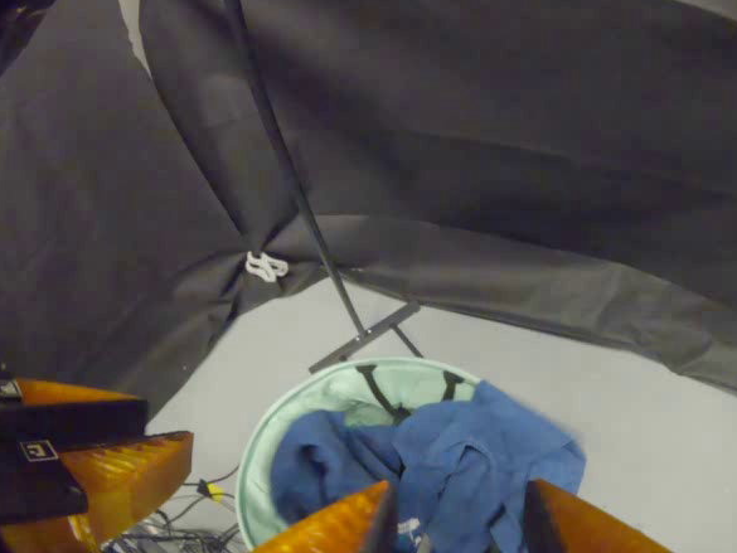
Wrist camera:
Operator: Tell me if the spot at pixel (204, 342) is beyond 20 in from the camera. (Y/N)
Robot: Y.
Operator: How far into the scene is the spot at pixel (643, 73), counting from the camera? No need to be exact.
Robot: 15 in.
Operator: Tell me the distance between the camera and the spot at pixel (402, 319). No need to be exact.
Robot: 38 in.
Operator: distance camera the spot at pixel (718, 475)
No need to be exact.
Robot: 21 in.
